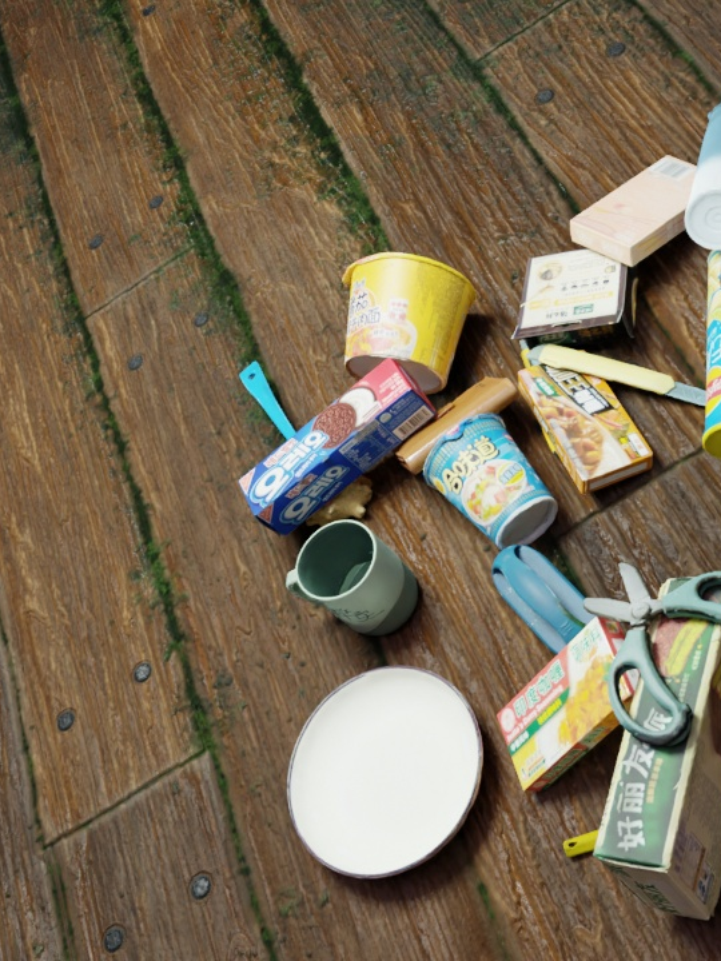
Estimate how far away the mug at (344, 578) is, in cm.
117.7
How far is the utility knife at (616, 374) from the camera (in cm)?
119.8
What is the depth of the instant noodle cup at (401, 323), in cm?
129.4
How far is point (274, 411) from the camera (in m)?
1.302
